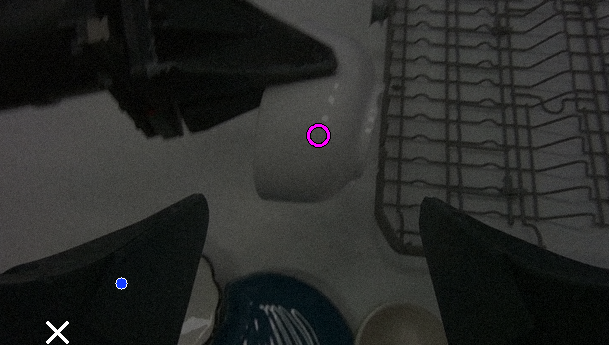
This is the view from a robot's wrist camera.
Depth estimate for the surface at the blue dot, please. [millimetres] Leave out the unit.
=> 87
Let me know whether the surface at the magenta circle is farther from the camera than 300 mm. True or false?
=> False.
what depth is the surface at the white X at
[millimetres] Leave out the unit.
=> 67
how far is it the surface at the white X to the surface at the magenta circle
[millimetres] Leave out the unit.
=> 127
